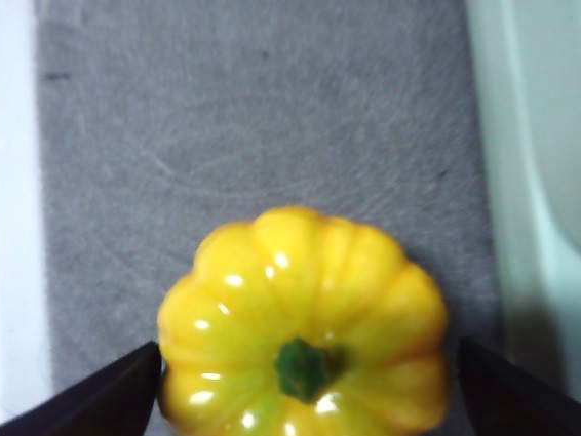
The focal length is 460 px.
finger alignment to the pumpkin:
left 0 centimetres, up 2 centimetres
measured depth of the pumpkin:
9 centimetres
